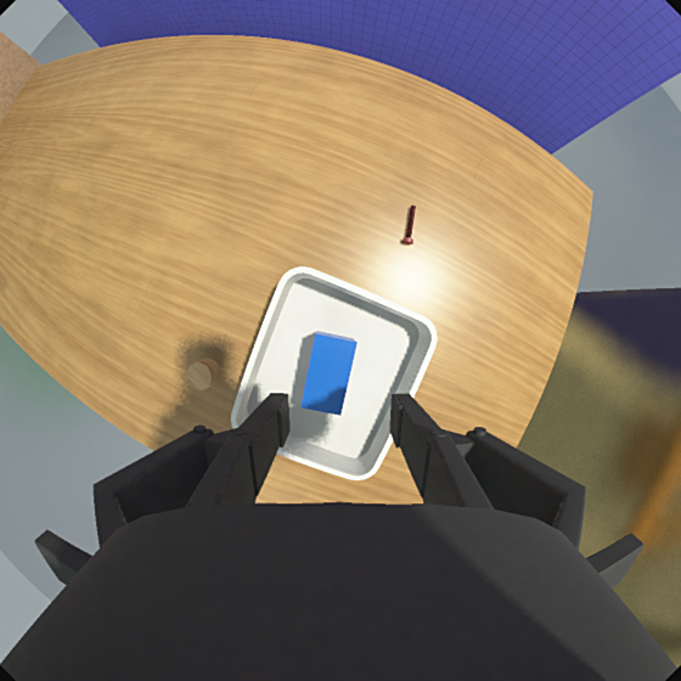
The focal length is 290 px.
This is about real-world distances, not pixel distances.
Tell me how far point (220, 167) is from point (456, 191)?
23.1 centimetres

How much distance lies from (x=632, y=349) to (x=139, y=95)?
88.2 cm

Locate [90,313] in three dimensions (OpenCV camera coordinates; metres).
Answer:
(-0.278, -0.030, 0.241)

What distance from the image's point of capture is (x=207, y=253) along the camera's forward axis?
0.794ft

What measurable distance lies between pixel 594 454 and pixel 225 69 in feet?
2.659

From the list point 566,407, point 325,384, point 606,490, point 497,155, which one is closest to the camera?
point 325,384

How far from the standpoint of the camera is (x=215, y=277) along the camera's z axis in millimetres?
244

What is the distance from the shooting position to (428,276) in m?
0.251

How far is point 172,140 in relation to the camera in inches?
8.96

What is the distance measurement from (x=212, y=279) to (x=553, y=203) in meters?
0.376

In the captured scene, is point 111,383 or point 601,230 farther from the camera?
point 601,230

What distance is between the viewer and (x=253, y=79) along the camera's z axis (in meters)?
0.224

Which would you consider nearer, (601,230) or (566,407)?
(566,407)

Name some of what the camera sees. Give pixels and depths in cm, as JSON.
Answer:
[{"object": "tray", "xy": [373, 375], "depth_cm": 25.4}, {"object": "bolt", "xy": [410, 225], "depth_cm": 24.0}, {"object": "block", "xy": [328, 372], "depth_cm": 21.4}, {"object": "cylinder", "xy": [203, 373], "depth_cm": 22.9}]

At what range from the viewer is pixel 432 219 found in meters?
0.246

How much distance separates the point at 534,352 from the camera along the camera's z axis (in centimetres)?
26.1

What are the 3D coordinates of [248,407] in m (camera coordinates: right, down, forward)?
(-0.084, 0.061, 0.253)

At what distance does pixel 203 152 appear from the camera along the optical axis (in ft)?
0.760
